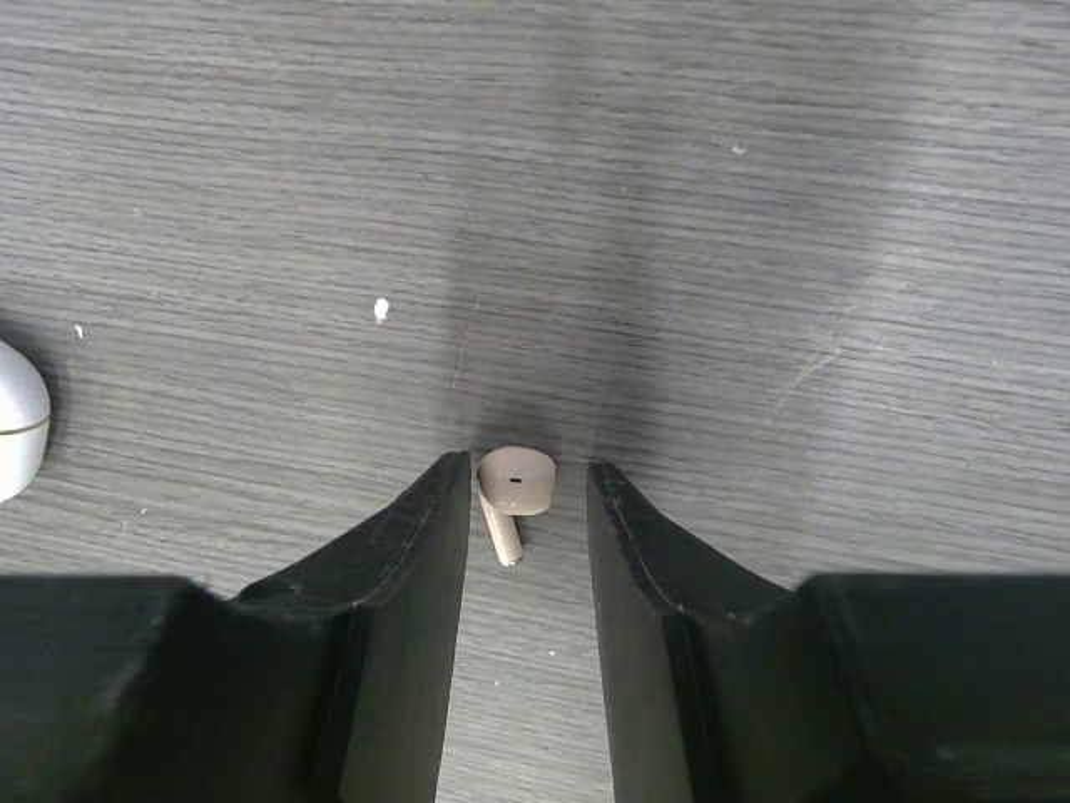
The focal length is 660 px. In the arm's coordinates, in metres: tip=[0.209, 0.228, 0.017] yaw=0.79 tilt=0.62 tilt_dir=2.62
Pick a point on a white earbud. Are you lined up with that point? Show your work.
White earbud: at (514, 475)
Going straight down, the gripper lands at: (525, 479)
Gap right in the image ≈ -0.001 m
Gap up in the image ≈ 0.001 m
Image right, in the arm's axes = (cos(yaw), sin(yaw)) = (cos(0.79), sin(0.79)) = (0.704, 0.710)
Image up, in the arm's axes = (-sin(yaw), cos(yaw)) = (-0.710, 0.704)
Move = gap right × image right + gap up × image up = -0.001 × (0.704, 0.710) + 0.001 × (-0.710, 0.704) = (-0.001, 0.000) m
Target = tip + move = (0.209, 0.228) + (-0.001, 0.000) = (0.208, 0.228) m
Length of the move = √((-0.001)² + 0.000²) = 0.001 m
Lined up (within 0.02 m)? 0.001 < 0.02, so yes
